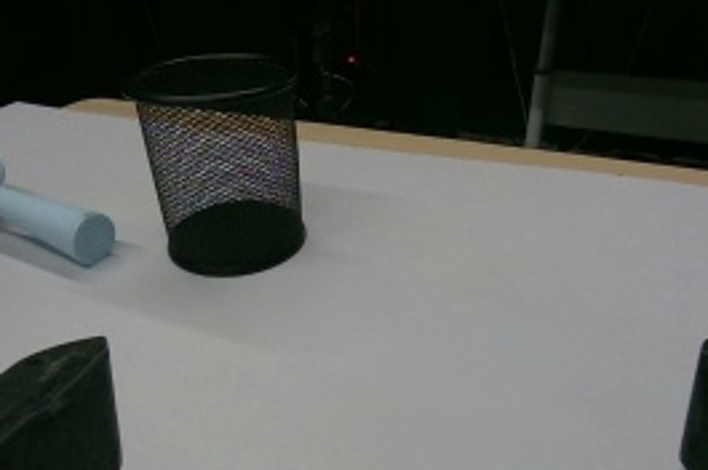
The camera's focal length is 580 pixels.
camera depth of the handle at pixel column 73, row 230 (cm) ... 32.3
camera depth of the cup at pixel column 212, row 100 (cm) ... 26.6
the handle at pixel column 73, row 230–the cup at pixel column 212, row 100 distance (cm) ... 11.9
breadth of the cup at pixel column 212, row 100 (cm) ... 7.5
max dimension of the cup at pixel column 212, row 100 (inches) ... 4.9
